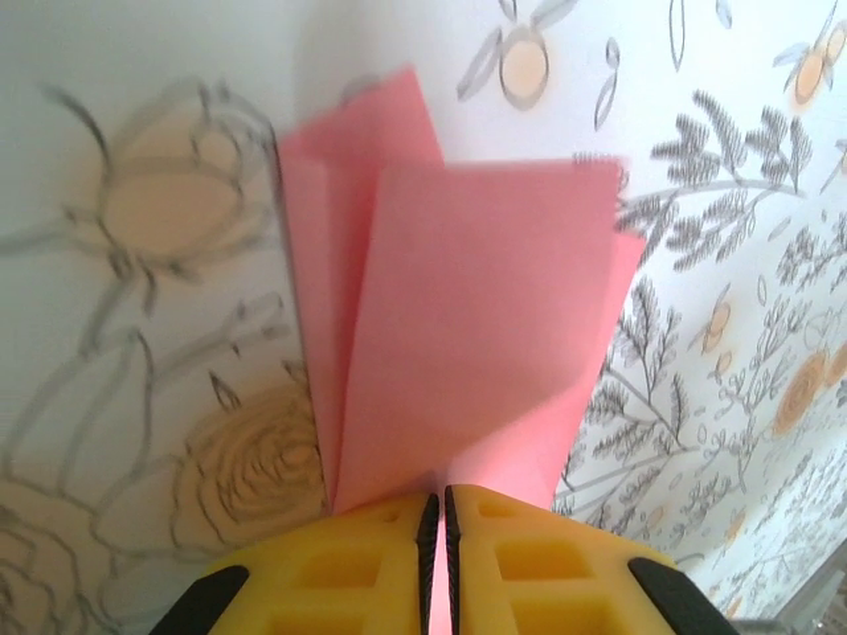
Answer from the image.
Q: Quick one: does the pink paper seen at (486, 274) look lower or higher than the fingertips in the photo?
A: higher
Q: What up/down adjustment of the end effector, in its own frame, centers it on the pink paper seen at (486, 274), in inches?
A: 1.7 inches up
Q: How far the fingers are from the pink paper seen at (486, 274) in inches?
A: 1.7 inches
